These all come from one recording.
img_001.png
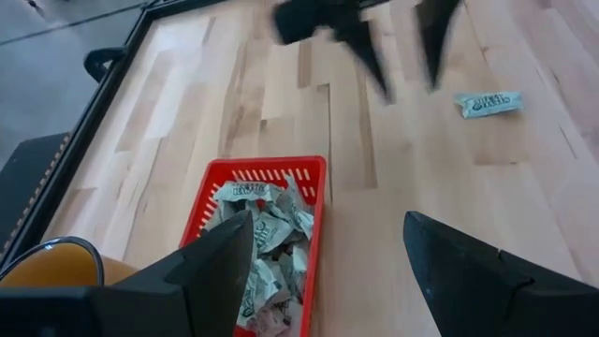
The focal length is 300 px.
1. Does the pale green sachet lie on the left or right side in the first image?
Right
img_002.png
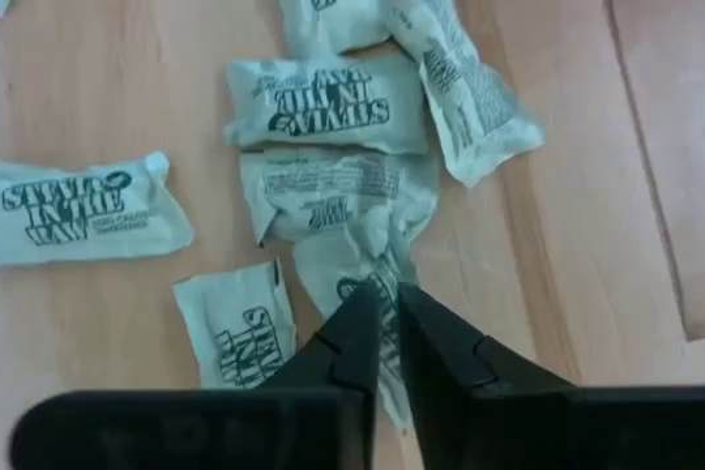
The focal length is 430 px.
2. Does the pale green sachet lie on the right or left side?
Left
